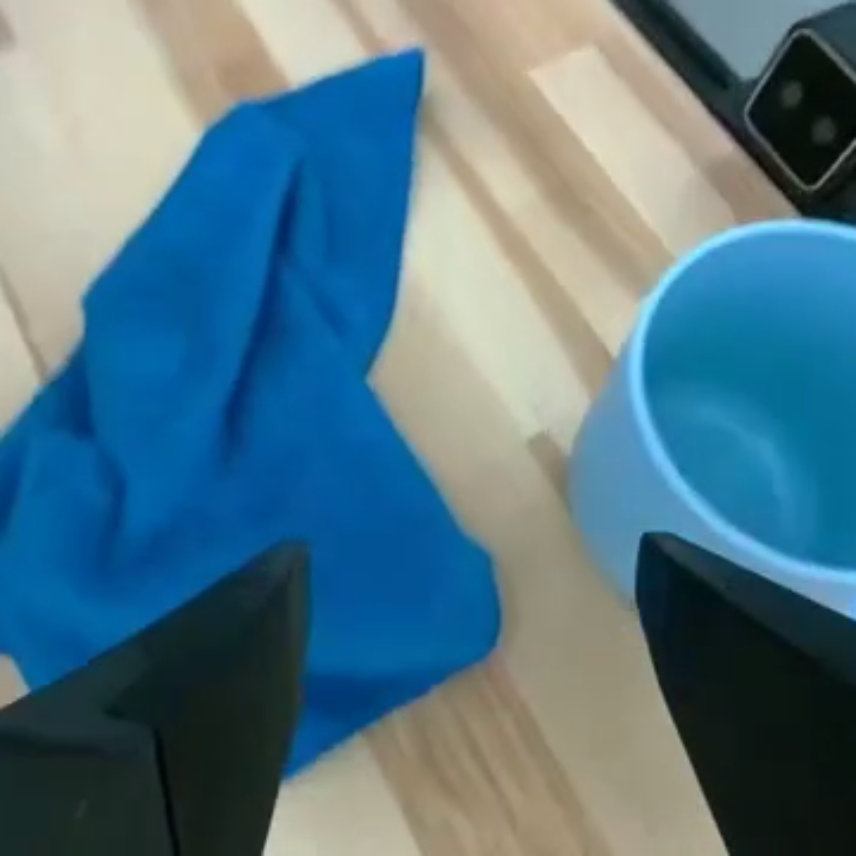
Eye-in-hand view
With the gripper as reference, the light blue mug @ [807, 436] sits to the right.
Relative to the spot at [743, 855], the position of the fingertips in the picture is higher.
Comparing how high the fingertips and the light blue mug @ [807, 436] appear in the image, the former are lower.
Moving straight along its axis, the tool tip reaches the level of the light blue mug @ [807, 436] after 0.12 meters.
